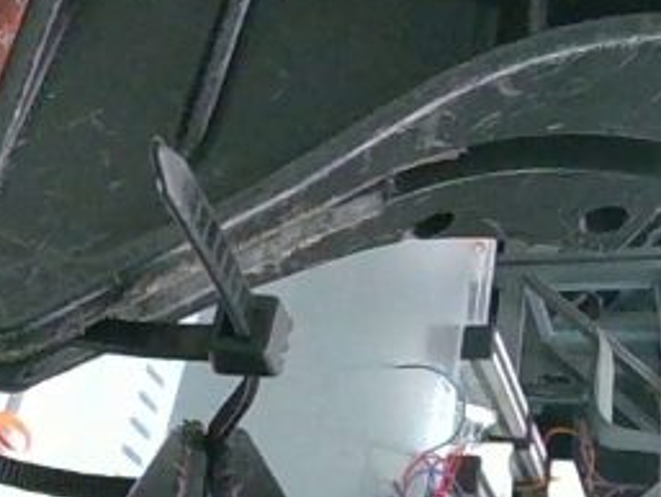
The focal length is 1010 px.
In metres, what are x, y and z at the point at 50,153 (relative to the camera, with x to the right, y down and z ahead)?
(-0.033, -0.011, 0.115)

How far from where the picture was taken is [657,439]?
8.608ft

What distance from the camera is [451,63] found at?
0.142m

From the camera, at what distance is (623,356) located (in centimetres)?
273.2

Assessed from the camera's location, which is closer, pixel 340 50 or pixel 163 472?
pixel 163 472

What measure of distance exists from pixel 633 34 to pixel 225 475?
7.8cm

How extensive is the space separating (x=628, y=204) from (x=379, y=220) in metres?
0.047

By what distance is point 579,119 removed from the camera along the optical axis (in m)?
0.147

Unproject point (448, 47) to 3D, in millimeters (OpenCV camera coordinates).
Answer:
(16, -27, 143)

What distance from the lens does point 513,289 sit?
2995 millimetres

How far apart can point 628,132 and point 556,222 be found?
22 millimetres

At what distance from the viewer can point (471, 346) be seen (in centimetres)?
76.7

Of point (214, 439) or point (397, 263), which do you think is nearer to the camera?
point (214, 439)

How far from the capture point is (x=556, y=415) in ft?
8.306

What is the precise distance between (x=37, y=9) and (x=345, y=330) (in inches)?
17.58

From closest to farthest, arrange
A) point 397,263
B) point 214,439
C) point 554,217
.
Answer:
point 214,439
point 554,217
point 397,263

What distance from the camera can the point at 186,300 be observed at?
123 mm

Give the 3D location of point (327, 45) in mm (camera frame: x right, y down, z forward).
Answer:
(-1, -27, 136)

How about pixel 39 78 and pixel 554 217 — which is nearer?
pixel 39 78

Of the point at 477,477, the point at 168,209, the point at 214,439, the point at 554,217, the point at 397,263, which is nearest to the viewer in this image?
the point at 168,209

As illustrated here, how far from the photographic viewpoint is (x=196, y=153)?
0.399 feet

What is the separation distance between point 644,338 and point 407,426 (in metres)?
2.330

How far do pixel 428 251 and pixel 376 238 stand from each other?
55.6 cm
